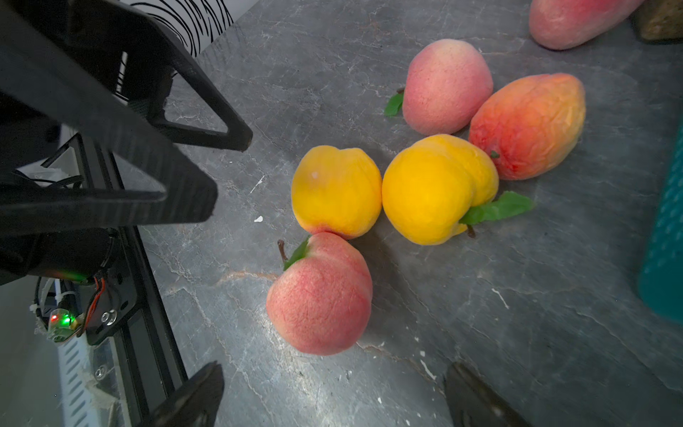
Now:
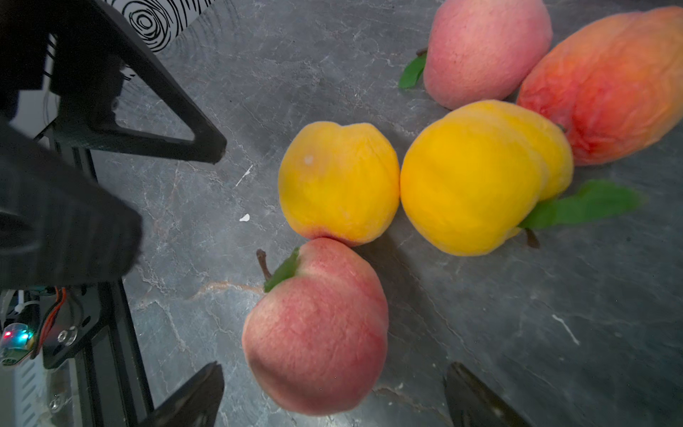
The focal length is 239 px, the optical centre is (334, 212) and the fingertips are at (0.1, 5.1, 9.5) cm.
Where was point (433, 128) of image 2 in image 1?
[403, 154]
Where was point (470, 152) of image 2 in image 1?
[425, 172]
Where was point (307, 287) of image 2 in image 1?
[315, 263]
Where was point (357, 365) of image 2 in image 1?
[349, 315]
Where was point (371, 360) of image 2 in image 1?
[358, 313]
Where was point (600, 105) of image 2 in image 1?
[515, 141]
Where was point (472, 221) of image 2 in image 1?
[426, 218]
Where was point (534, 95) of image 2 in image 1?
[477, 129]
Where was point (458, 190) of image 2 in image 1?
[418, 197]
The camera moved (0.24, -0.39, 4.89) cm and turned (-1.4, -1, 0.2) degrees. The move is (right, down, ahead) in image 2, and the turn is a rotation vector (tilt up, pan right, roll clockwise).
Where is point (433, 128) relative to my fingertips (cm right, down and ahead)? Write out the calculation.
Match in image 1: (403, 154)
Lens distortion: small
Without the rotation = (403, 154) rotated by (1.4, 1, -0.2) degrees = (408, 147)
Shift in x = 408 - 433 = -25 px
Pixels from centre = 408 - 334 = 74 px
Depth = (focal length · move right - pixels from centre · move ahead) / shift = (239 · 0.24 - 74 · 4.89) / (-25) = (57.36 - 361.86) / (-25) = -304.5 / (-25) = 12.2 cm
Right of the camera ≈ 5.1 cm
Down from the camera ≈ -4.0 cm
From the fingertips = (right, down, depth) - fingertips = (5.1, -4.0, 12.2) - (0.1, 5.1, 9.5) = (5.0, -9.1, 2.7) cm
If I closed now, would that point be between the fingertips? no
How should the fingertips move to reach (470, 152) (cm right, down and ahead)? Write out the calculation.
Match in image 1: (425, 172)
Lens distortion: small
Without the rotation = (425, 172) rotated by (1.4, 1, -0.2) degrees = (430, 165)
Shift in x = 430 - 470 = -40 px
Pixels from centre = 430 - 334 = 96 px
Depth = (focal length · move right - pixels from centre · move ahead) / shift = (239 · 0.24 - 96 · 4.89) / (-40) = (57.36 - 469.44) / (-40) = -412.08 / (-40) = 10.3 cm
Right of the camera ≈ 5.9 cm
Down from the camera ≈ -2.4 cm
From the fingertips = (right, down, depth) - fingertips = (5.9, -2.4, 10.3) - (0.1, 5.1, 9.5) = (5.8, -7.5, 0.8) cm
If I closed now, would that point be between the fingertips? no
